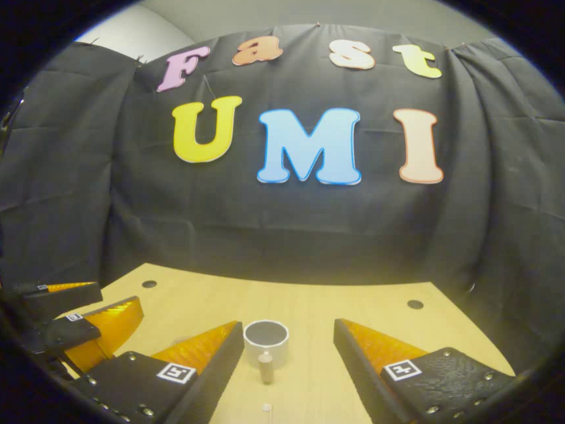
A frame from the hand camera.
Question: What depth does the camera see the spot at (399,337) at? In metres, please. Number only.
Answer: 0.348

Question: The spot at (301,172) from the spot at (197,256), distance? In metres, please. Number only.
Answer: 0.575

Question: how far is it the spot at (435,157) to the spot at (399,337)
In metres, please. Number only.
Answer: 0.677

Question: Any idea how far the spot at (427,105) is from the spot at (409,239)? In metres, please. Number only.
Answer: 0.615

